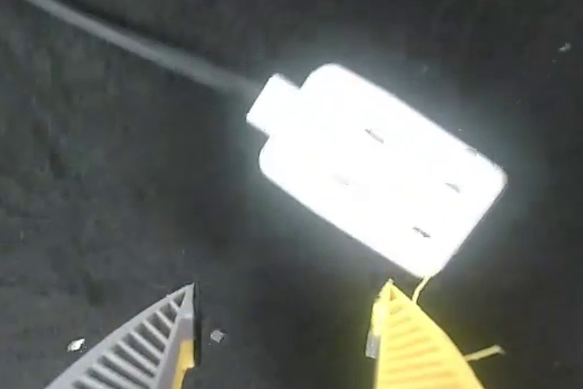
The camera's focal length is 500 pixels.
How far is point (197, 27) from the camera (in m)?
0.13
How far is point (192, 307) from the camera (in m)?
0.11
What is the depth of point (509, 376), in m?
0.15
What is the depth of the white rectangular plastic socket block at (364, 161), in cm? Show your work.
Physical span ≈ 6.9 cm
Endpoints: (261, 91), (470, 232)
Apparent span = √((470 - 261)² + (232 - 91)²) = 252 px
Depth = focal length × physical span / apparent span = 500 × 6.9 / 252 = 13.7 cm
